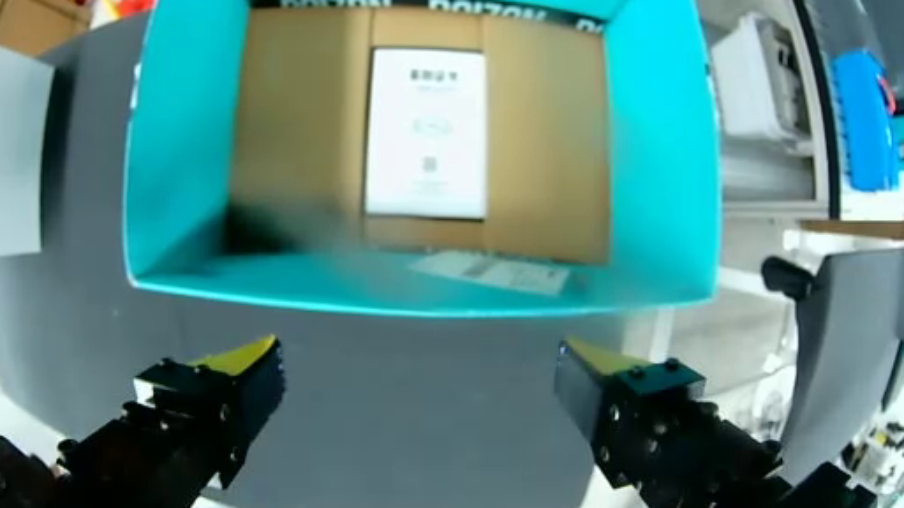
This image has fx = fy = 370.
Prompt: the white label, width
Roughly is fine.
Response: About 0.11 m.

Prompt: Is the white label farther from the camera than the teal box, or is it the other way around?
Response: The white label.

